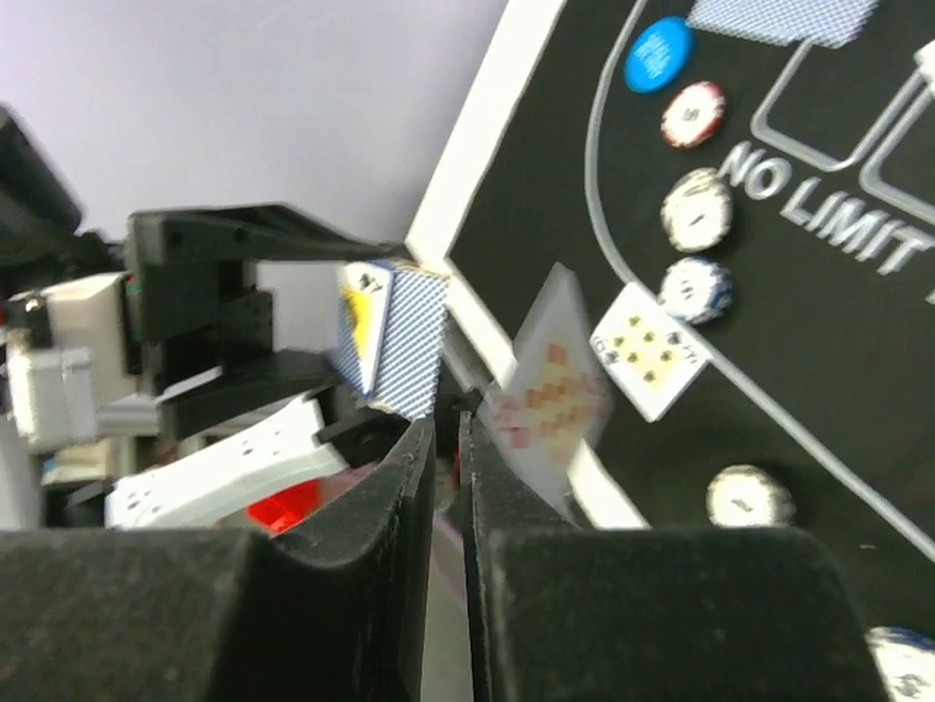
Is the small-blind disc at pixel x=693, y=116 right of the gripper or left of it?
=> right
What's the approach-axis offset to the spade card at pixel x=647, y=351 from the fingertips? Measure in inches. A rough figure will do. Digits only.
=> 7
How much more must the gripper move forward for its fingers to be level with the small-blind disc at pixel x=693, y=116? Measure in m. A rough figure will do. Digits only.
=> 0.29
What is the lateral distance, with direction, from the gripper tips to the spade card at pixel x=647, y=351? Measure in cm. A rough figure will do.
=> 13 to the right
